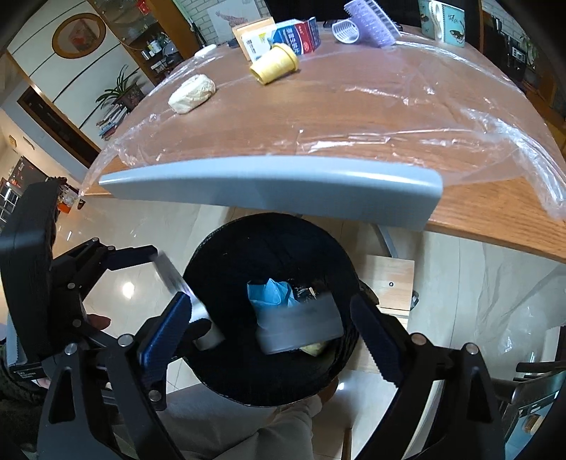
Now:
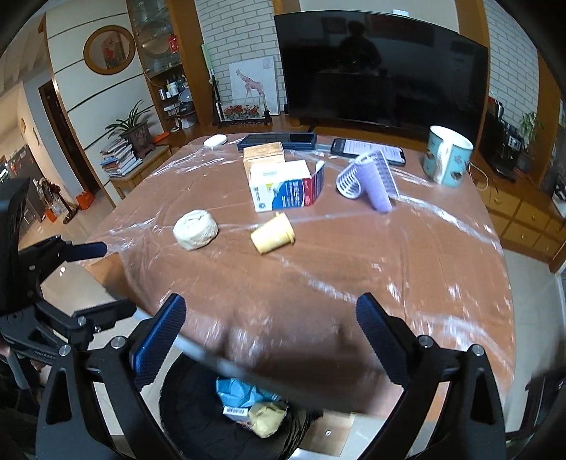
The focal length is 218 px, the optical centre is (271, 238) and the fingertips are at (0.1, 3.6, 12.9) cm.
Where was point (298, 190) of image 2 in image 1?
[293, 36]
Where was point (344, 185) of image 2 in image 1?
[342, 34]
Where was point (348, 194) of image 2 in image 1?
[348, 40]
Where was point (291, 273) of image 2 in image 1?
[301, 87]
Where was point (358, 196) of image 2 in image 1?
[359, 41]
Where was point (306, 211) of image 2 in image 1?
[307, 55]
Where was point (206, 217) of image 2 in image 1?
[201, 77]
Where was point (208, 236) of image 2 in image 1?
[206, 90]
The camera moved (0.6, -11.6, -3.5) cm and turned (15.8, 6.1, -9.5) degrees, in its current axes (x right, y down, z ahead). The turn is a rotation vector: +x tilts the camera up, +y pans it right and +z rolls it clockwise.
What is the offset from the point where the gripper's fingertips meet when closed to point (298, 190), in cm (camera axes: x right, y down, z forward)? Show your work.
Same point in image 1: (293, 36)
Lens distortion: too large to triangulate
Estimated depth: about 27.0 cm
Right of the camera: about 3.3 cm
Down from the camera: about -6.1 cm
Offset = (right, down, depth) - fingertips = (3.3, -6.1, 27.0) - (0.1, 3.6, 12.9) = (3.2, -9.7, 14.1) cm
Would the fingertips close on that exact spot? no
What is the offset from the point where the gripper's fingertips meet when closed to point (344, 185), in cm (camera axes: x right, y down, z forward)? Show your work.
Same point in image 1: (342, 34)
Lens distortion: too large to triangulate
Estimated depth: about 29.2 cm
Right of the camera: about 10.3 cm
Down from the camera: about -7.5 cm
Offset = (right, down, depth) - fingertips = (10.3, -7.5, 29.2) - (0.1, 3.6, 12.9) = (10.2, -11.1, 16.3) cm
Would the fingertips close on that exact spot? no
